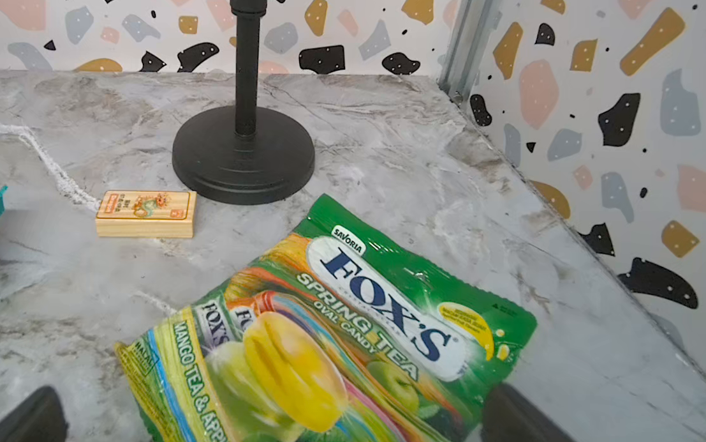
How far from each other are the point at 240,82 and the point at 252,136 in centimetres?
4.3

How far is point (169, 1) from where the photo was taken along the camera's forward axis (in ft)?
1.342

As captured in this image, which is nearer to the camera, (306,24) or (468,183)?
(468,183)

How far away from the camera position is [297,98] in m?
0.426

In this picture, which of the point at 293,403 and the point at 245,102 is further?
the point at 245,102

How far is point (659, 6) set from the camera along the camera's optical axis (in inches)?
13.57

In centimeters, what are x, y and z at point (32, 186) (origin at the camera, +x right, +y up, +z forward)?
(-22.5, 2.1, 26.6)

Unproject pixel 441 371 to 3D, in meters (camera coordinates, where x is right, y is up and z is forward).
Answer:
(0.039, -0.065, 0.226)

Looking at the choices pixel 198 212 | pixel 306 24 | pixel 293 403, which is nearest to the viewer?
pixel 293 403

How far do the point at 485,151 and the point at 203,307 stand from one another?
29.7 centimetres

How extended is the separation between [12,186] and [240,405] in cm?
23.2

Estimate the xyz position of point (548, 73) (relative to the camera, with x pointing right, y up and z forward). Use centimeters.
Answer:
(18.4, 13.6, 44.2)

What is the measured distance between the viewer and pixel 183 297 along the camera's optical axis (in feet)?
0.768

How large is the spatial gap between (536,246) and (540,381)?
0.102m

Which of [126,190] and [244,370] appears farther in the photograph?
[126,190]

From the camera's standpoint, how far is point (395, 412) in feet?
0.622

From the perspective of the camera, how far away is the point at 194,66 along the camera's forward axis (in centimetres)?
45.9

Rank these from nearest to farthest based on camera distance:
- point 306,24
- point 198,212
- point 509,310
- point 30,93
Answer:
point 509,310 < point 198,212 < point 30,93 < point 306,24

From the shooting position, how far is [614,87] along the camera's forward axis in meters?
0.384

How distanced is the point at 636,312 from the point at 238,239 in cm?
24.4

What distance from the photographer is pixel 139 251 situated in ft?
0.812

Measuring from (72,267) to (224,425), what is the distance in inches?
5.42

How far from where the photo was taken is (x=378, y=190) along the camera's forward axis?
1.111 feet
